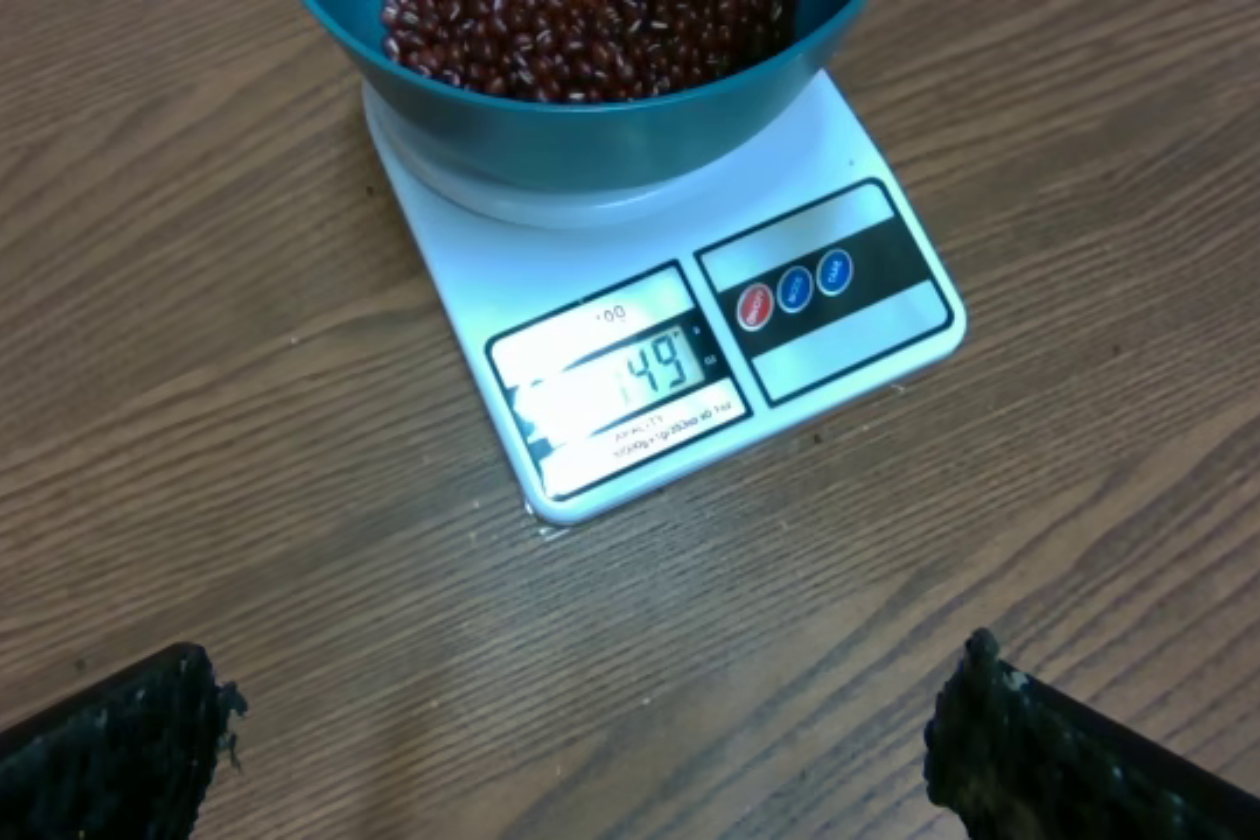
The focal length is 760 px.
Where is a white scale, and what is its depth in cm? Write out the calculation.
Position in the image: (680, 311)
Endpoints: (449, 315), (865, 137)
Apparent size = √((865 - 449)² + (315 - 137)²) = 452 px
Actual size ≈ 15.0 cm
Depth = focal length · actual size / apparent size = 760 · 15.0 / 452 = 25.2 cm
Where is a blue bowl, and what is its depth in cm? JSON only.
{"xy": [624, 143], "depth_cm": 18.0}
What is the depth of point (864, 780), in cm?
21.7
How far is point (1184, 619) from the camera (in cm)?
22.7
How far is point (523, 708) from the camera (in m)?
0.23
